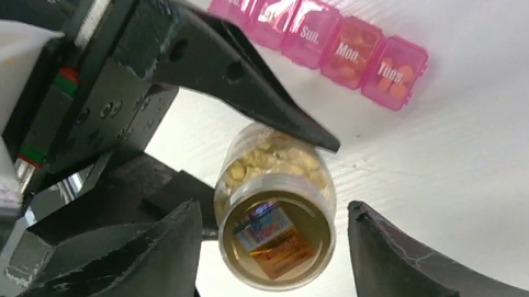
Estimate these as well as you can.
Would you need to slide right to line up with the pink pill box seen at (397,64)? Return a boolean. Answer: True
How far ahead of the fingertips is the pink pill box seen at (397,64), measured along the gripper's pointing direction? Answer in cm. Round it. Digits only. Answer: 12
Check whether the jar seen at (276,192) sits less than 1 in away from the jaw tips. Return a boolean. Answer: True
